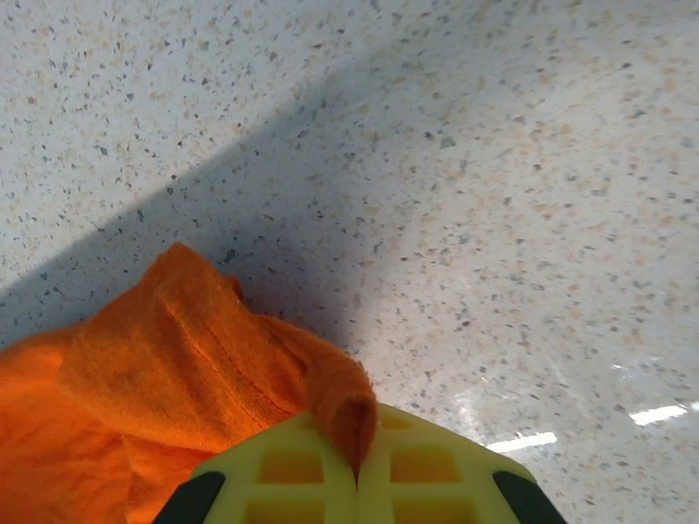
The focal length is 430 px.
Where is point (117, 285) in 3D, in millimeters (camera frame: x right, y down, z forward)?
(-113, 9, 205)

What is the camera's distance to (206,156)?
176 millimetres

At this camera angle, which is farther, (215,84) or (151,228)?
(151,228)

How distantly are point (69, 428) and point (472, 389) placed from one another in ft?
0.677

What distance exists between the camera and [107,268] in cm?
20.4

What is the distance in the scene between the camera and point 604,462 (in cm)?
16.7

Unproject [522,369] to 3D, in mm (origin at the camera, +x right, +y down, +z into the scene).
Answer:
(67, 40, 166)

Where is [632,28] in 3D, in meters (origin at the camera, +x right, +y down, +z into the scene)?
(0.087, -0.073, 0.130)

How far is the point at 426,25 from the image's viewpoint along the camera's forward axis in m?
0.144

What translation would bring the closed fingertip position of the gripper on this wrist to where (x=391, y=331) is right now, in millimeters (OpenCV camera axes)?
(15, -8, 83)

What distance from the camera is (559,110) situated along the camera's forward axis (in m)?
0.140

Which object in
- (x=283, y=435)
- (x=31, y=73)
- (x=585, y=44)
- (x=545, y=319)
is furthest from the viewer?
(x=31, y=73)

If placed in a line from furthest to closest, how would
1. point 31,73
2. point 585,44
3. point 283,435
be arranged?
point 31,73 > point 585,44 > point 283,435

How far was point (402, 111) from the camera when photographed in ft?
0.502

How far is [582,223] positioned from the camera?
14.7 centimetres

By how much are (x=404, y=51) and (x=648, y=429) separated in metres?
0.166

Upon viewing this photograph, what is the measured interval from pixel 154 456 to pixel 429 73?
0.200m

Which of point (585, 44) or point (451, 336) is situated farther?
point (451, 336)

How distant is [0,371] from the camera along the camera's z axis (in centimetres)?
20.8

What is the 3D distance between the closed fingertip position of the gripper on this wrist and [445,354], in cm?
8.7

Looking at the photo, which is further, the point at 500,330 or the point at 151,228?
the point at 151,228

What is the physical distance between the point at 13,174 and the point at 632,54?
26.2 centimetres

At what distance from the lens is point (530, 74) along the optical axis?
140 millimetres

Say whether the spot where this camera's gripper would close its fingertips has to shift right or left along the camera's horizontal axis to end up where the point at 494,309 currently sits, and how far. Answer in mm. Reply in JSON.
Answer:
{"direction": "right", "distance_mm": 53}

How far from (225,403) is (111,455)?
120 mm

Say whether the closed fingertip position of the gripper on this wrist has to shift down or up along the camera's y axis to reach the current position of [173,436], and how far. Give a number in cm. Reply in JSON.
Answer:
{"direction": "down", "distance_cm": 3.0}

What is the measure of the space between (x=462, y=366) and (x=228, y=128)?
0.439ft
